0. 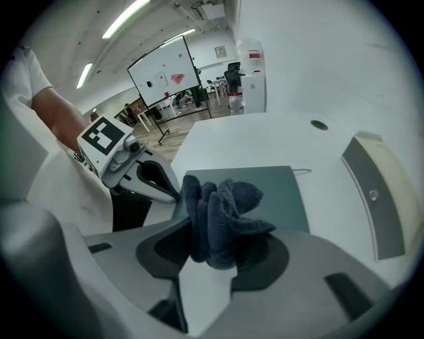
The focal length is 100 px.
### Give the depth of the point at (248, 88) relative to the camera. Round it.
108 centimeters

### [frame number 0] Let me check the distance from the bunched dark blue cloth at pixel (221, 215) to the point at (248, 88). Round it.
155 centimeters

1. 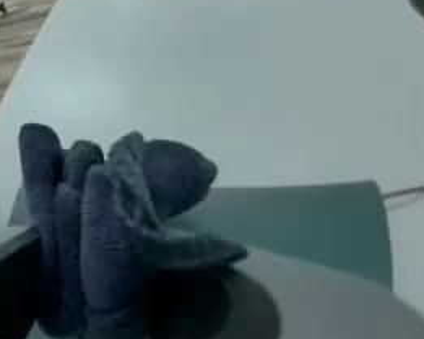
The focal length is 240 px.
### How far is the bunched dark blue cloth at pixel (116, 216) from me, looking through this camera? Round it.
8 centimeters

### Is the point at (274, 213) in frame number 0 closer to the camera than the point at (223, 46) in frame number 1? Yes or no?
yes

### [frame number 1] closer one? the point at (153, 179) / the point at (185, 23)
the point at (153, 179)

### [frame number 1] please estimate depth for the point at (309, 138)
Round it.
18 centimeters

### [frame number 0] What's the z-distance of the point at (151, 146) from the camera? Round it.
216 centimeters

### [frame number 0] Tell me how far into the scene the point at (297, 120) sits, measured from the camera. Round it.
26 centimeters

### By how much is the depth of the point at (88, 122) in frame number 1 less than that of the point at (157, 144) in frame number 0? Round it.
195 centimeters

